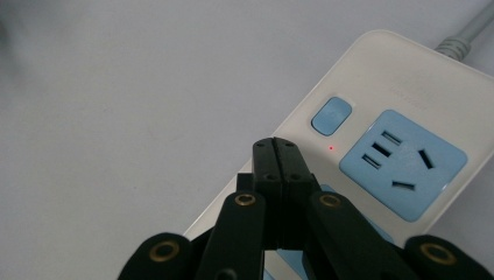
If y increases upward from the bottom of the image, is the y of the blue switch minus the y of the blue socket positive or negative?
positive

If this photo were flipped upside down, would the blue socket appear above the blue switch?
yes

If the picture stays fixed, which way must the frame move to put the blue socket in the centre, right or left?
right

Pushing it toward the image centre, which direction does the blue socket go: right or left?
left

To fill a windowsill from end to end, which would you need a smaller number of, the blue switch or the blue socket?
the blue socket

